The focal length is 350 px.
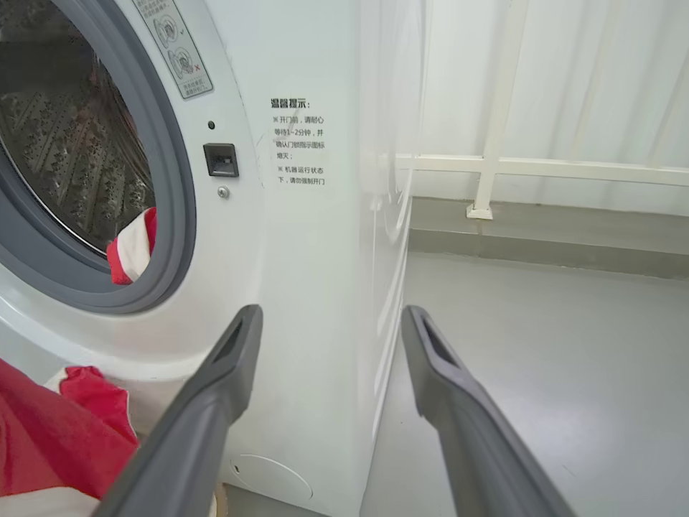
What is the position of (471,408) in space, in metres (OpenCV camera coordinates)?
(0.026, 0.031, 0.071)

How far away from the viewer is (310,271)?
0.25 meters

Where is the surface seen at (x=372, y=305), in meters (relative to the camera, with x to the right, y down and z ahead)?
(0.023, 0.040, 0.300)

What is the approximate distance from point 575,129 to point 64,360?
1331mm

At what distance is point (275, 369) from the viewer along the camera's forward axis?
312mm

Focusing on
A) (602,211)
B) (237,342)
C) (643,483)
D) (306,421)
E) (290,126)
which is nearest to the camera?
(237,342)

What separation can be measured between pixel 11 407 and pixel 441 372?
324 millimetres

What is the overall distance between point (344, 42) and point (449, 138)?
1090mm

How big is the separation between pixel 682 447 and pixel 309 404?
656mm

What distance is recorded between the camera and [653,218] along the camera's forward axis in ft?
3.77

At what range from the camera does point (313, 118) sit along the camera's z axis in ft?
0.65

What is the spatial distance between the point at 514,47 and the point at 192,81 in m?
1.00

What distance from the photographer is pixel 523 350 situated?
767mm

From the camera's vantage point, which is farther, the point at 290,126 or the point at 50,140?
the point at 50,140

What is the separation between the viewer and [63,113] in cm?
57.7

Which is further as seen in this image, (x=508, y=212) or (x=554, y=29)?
(x=508, y=212)

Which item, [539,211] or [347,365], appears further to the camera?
[539,211]

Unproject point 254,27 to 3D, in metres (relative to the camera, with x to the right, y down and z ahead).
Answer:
(-0.046, -0.117, 0.183)

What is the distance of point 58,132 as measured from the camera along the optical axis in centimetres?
57.1

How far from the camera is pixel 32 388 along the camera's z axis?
24.8 cm

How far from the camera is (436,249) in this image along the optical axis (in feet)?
3.71

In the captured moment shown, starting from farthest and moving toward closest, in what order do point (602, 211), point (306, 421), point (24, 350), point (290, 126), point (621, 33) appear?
1. point (602, 211)
2. point (621, 33)
3. point (24, 350)
4. point (306, 421)
5. point (290, 126)

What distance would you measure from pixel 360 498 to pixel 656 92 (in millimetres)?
1247
